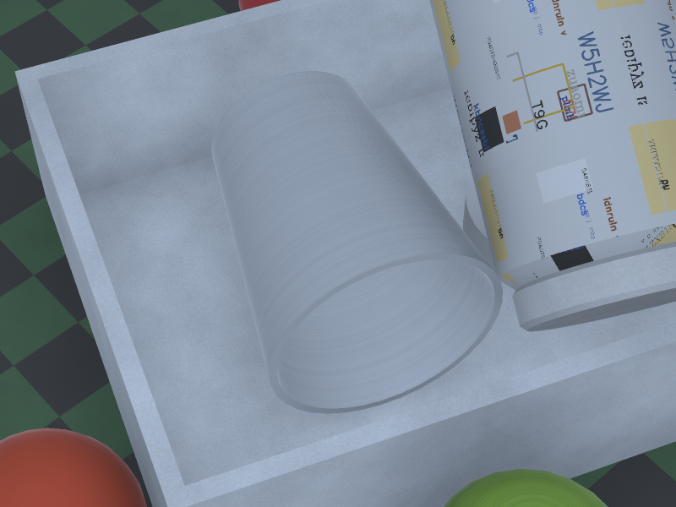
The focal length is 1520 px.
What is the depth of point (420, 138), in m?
0.655
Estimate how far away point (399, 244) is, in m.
0.510
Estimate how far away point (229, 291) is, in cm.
60.7
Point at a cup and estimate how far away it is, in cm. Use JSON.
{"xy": [336, 231], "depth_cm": 51.7}
